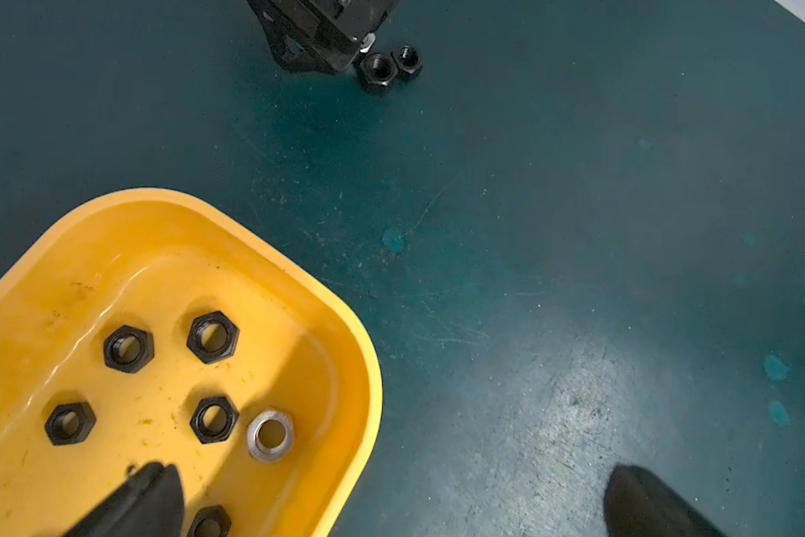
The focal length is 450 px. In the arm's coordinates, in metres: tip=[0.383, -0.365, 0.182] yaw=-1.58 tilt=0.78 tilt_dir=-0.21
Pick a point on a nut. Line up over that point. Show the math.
Nut: at (128, 344)
Where the gripper would land: (343, 431)
Offset right in the picture: about -0.110 m
Offset up in the picture: about 0.039 m
Picture right, in the arm's axes = (cos(yaw), sin(yaw)) = (cos(-1.58), sin(-1.58)) = (-0.009, -1.000)
Picture up, in the arm's axes = (-sin(yaw), cos(yaw)) = (1.000, -0.009)
Move = offset right * picture right + offset up * picture up = -0.110 * (-0.009, -1.000) + 0.039 * (1.000, -0.009) = (0.040, 0.110) m
New position = tip + move = (0.383, -0.365) + (0.040, 0.110) = (0.423, -0.255) m
Length of the move = sqrt(0.040^2 + 0.110^2) = 0.117 m
Already lined up (within 0.02 m)? 0.117 >= 0.02, so no
